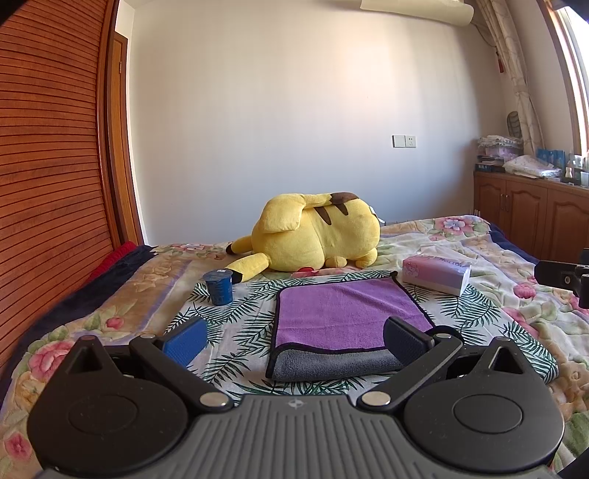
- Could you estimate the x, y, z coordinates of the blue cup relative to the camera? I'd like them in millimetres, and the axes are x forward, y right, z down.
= 573, -167, 68
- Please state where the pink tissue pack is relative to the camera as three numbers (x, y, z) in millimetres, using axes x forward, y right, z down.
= 552, 309, 44
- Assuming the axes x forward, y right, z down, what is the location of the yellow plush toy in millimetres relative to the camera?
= 786, 57, -54
